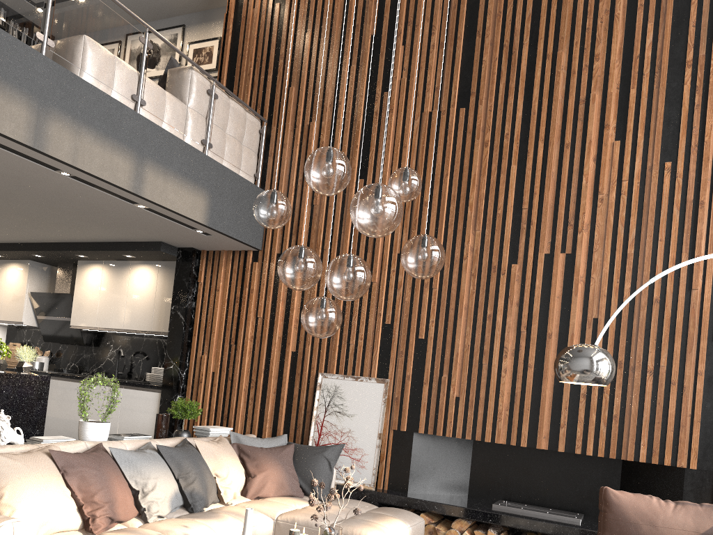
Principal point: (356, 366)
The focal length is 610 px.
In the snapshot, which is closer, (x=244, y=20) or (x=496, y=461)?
(x=496, y=461)

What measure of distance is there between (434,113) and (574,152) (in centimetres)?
132

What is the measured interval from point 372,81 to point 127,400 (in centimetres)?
418

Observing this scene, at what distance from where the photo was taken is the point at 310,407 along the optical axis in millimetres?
5857

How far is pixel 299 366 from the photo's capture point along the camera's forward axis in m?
5.95

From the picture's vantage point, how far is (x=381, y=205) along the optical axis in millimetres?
2604

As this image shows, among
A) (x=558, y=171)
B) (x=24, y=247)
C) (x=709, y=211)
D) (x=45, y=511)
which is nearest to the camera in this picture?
(x=45, y=511)

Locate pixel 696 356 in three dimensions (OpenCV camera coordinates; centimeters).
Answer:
(254, -8, 456)

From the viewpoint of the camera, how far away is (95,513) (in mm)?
3431

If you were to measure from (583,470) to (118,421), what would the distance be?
190 inches

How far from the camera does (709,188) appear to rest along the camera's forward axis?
4596mm

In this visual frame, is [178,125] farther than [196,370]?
No

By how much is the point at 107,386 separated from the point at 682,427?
18.7 ft

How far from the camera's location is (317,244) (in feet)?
19.5

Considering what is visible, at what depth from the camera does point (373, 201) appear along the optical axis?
2604 millimetres

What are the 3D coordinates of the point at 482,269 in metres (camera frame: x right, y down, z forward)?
(1.09, -0.84, 5.27)

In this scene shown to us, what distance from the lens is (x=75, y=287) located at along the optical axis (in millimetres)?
7426

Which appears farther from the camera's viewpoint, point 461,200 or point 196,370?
point 196,370

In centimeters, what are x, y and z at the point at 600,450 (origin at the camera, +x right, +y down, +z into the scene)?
(191, 65, 476)

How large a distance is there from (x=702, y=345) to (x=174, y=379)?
4879 mm

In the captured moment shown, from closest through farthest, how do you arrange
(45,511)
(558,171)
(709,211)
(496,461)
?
(45,511) < (709,211) < (558,171) < (496,461)

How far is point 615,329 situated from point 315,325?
2675 millimetres

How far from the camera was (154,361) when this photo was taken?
24.1 ft
